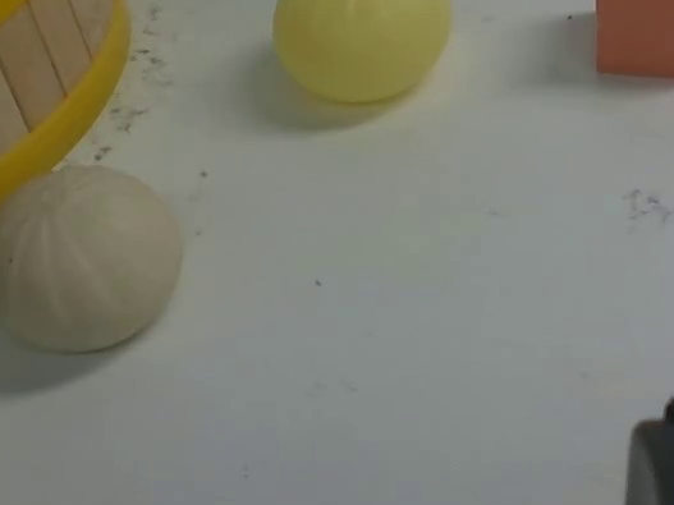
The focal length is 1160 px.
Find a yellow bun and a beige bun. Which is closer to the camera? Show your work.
Yellow bun: at (363, 21), depth ≈ 34.0 cm
Beige bun: at (81, 255), depth ≈ 29.0 cm
Depths: 29.0 < 34.0
Closer to the camera: beige bun
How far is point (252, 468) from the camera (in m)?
0.27
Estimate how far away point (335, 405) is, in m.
0.28
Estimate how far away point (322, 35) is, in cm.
34.3
